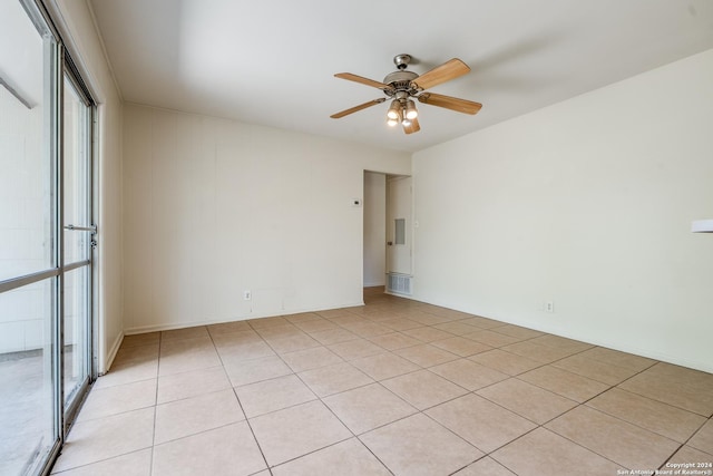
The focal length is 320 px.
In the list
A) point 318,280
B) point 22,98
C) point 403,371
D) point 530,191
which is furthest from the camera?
point 318,280

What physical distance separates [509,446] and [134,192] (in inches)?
170

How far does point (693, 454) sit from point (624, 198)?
2337 millimetres

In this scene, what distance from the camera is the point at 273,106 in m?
3.79

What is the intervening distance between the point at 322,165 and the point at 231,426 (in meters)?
3.75

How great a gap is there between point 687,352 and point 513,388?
1.78m

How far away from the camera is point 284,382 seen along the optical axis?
2490 millimetres

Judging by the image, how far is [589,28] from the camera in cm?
236

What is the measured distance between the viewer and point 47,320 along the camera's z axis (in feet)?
5.59

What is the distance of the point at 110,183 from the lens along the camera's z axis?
296cm

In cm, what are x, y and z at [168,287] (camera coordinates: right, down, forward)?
(-230, 60, 388)

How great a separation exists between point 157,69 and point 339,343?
3213 mm

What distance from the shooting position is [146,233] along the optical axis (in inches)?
149

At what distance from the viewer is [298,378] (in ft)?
8.43

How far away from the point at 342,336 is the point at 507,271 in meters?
2.37

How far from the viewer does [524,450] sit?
5.57 ft

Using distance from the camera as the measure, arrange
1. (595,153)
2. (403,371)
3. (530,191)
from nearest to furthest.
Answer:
(403,371), (595,153), (530,191)

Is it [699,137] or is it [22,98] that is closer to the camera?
[22,98]

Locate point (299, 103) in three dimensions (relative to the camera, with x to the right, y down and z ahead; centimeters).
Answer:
(-67, -157, 369)

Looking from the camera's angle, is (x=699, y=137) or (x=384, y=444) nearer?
(x=384, y=444)

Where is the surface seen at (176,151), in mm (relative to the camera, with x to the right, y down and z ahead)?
(-2227, -1075, 3922)

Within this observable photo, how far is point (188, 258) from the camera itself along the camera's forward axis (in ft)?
13.1

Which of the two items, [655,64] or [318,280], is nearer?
[655,64]
